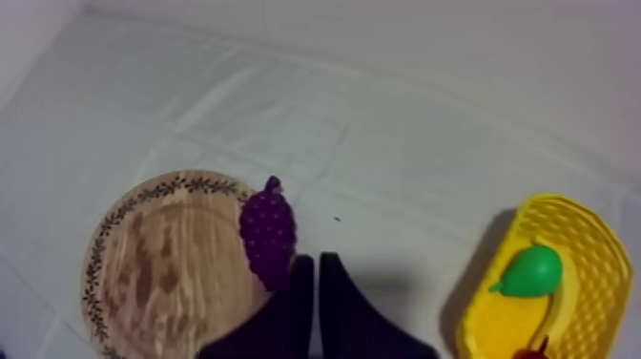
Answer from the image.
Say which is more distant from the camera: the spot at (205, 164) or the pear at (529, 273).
spot at (205, 164)
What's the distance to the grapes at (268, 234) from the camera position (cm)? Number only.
38.8
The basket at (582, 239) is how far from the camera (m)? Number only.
0.372
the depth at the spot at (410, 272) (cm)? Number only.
42.4
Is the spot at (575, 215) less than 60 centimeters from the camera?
yes
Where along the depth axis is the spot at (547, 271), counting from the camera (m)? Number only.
0.356
